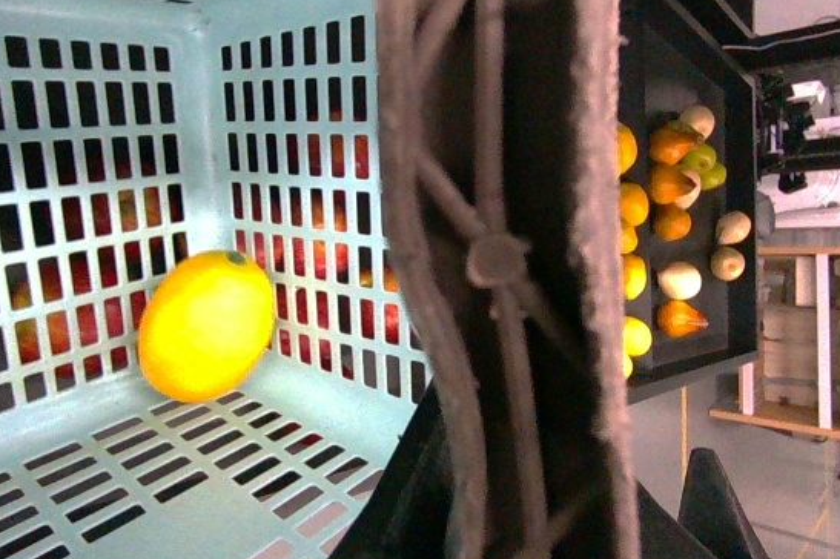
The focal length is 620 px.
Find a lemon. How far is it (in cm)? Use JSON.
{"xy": [208, 326], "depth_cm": 30.4}
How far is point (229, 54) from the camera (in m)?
0.325
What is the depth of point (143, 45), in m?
0.303
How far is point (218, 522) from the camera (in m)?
0.252
